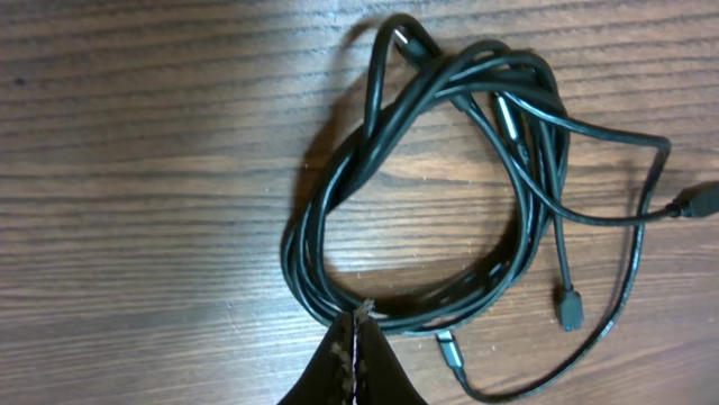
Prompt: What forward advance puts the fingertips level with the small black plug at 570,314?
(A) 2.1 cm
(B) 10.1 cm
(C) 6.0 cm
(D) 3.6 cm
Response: (B) 10.1 cm

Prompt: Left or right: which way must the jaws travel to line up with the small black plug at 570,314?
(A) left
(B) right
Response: (B) right

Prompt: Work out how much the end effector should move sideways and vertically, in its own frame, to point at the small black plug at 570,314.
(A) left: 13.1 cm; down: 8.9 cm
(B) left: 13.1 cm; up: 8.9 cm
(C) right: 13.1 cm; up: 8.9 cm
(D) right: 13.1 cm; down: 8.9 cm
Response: (D) right: 13.1 cm; down: 8.9 cm

